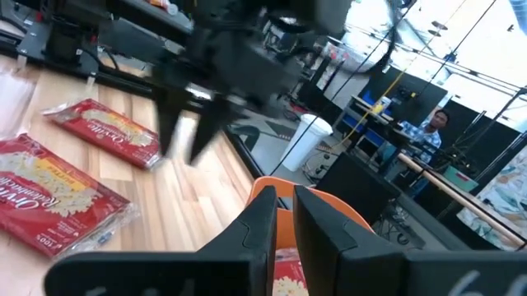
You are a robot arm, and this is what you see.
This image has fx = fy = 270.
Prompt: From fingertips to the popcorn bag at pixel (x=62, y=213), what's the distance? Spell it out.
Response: Two hundred eighty-two millimetres

